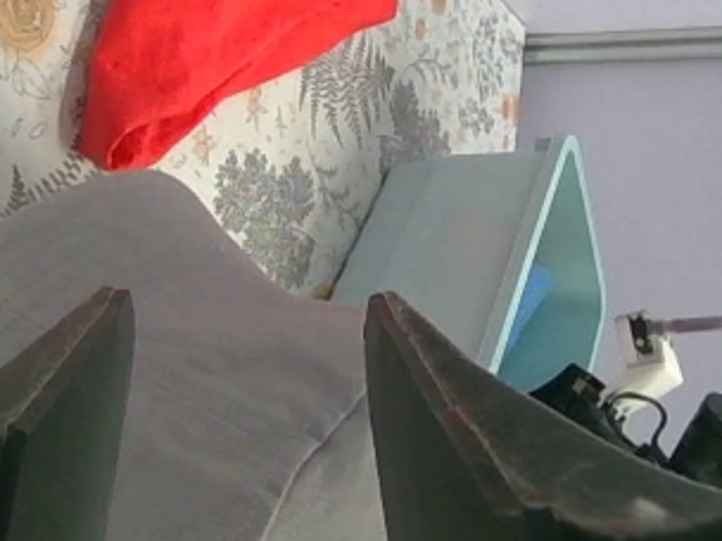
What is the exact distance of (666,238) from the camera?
1043 mm

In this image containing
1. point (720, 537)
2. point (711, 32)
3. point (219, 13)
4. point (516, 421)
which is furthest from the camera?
point (711, 32)

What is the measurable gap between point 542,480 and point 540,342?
0.748m

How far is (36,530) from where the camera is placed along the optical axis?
9.0 centimetres

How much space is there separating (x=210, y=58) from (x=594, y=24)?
68.8 cm

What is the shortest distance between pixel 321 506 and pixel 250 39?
0.380 meters

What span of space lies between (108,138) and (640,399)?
40.8 centimetres

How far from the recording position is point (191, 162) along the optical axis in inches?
20.61

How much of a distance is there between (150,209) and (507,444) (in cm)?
21.6

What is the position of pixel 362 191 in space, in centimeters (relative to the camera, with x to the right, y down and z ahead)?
(0.0, -6.3, 72.4)

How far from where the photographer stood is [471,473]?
0.270 ft

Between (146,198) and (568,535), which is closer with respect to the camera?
(568,535)

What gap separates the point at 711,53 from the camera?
1024 mm

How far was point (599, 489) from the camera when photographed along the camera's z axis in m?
0.076

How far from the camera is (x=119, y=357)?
0.138 meters

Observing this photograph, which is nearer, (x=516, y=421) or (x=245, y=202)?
(x=516, y=421)

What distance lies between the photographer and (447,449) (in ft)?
0.299

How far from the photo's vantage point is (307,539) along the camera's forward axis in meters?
0.188

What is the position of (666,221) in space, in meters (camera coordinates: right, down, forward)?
(0.331, -0.055, 1.044)

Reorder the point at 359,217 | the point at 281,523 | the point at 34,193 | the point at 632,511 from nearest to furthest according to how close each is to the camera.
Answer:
the point at 632,511 → the point at 281,523 → the point at 34,193 → the point at 359,217

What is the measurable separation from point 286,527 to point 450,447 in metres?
0.105

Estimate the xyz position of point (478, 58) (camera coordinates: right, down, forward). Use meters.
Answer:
(0.118, -0.217, 0.943)

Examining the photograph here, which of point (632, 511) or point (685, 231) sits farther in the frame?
point (685, 231)
